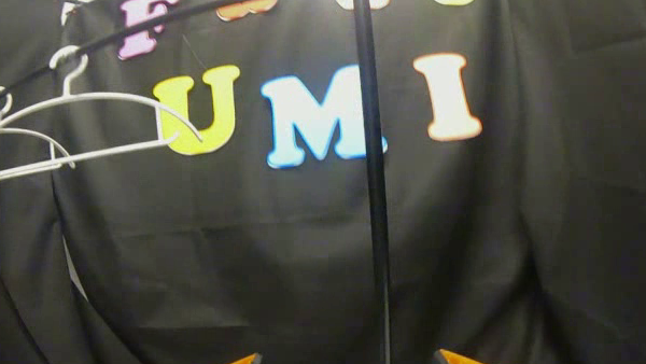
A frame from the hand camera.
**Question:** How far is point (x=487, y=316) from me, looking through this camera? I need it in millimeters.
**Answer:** I'd estimate 988 millimeters.

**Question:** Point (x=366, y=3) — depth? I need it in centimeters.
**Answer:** It's about 31.3 centimeters away.

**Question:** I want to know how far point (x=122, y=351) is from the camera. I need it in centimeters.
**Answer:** That's 114.4 centimeters.

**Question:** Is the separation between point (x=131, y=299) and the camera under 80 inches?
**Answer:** Yep

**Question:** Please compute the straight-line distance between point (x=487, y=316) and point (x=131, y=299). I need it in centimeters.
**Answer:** About 131.8 centimeters apart.

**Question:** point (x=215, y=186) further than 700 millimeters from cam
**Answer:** Yep

